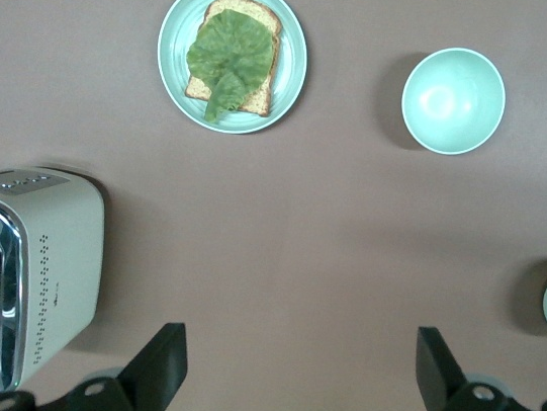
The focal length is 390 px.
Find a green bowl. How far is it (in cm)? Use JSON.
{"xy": [455, 91], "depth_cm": 54.3}
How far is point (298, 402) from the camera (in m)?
0.658
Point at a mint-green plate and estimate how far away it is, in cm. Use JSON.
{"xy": [183, 20], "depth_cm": 52.0}
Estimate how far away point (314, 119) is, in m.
0.563
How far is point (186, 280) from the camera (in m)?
0.611
